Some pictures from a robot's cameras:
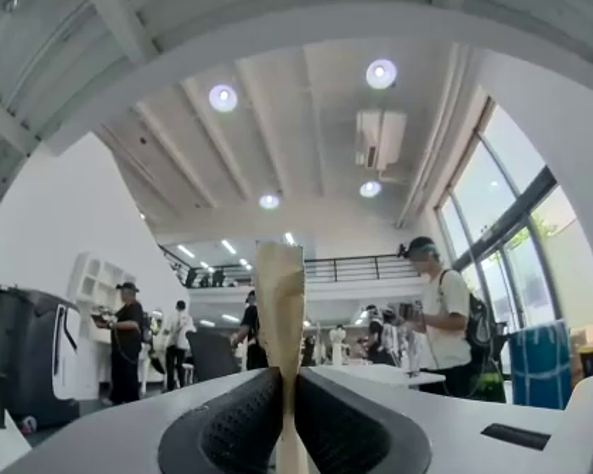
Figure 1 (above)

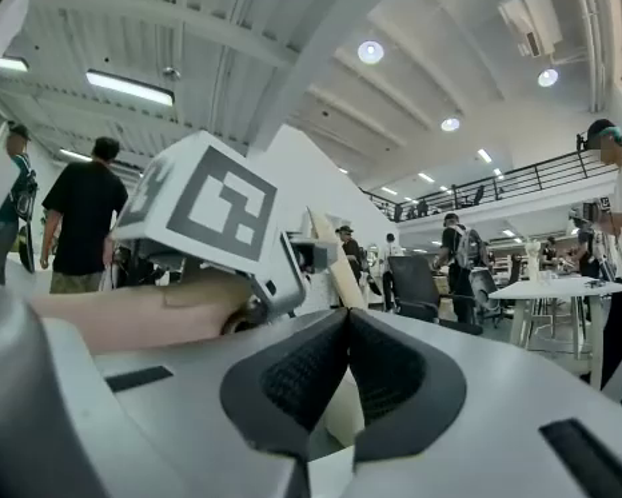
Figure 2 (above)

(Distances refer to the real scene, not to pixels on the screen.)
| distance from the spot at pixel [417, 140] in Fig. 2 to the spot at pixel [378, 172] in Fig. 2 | 7 ft. |
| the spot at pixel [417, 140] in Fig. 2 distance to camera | 19 ft. |
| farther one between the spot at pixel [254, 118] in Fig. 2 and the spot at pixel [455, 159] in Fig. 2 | The spot at pixel [455, 159] in Fig. 2. |
